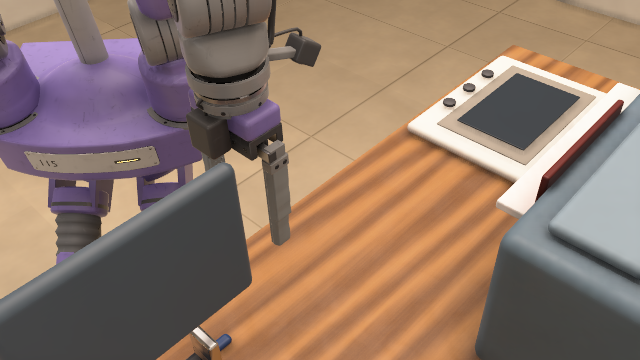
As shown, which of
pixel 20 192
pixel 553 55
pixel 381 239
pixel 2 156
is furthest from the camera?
pixel 553 55

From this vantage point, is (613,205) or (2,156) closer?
(613,205)

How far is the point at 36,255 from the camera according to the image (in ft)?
6.102

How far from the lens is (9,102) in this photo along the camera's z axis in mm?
1057

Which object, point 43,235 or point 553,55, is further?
point 553,55

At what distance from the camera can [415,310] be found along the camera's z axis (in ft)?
2.386

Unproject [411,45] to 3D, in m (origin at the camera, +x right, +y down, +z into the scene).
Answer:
(0.422, -0.620, 2.767)

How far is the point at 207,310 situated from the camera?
46.0cm

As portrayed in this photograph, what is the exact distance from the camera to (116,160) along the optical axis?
1.091 m

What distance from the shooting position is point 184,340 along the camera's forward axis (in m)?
0.706

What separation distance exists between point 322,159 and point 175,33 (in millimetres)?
1245

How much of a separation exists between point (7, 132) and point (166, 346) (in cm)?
80.9

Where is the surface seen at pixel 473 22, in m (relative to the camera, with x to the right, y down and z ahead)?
(0.746, -0.766, 2.916)

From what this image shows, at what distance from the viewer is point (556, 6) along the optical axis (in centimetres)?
301.6

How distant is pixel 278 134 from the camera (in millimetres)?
525

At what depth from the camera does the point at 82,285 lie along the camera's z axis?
0.355 m

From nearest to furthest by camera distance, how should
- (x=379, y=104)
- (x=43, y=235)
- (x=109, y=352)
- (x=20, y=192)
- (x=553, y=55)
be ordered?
1. (x=109, y=352)
2. (x=43, y=235)
3. (x=20, y=192)
4. (x=379, y=104)
5. (x=553, y=55)

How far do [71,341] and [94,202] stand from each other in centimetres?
90.4

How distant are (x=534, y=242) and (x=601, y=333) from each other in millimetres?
93

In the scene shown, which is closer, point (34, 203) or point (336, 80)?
point (34, 203)

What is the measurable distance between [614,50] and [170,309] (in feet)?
9.003

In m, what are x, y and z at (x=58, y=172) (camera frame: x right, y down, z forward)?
(-0.487, -0.014, 1.118)

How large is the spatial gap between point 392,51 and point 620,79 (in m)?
0.965
